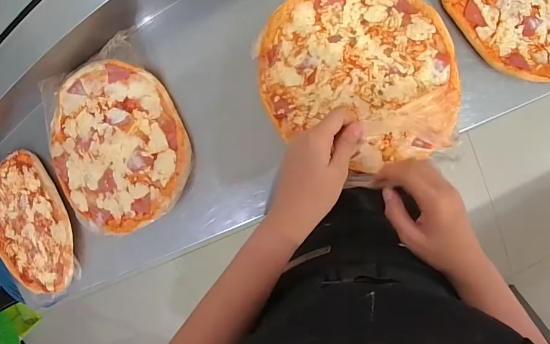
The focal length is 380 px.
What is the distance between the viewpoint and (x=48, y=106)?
523 millimetres

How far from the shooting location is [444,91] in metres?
0.40

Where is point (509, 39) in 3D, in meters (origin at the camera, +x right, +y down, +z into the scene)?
(0.289, -0.172, 0.380)

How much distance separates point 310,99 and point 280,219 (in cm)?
17.1

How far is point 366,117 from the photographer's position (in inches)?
16.59

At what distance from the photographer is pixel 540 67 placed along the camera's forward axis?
14.46 inches

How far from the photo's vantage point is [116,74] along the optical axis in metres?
0.46

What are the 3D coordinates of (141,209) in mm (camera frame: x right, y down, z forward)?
(-189, 52, 501)

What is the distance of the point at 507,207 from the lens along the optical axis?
118.0 cm

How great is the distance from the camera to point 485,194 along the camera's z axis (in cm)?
118.8

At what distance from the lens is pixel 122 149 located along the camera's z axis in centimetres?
50.0

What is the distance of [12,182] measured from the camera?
56.3 centimetres

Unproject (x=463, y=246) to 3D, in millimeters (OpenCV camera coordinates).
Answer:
(166, 66, 295)
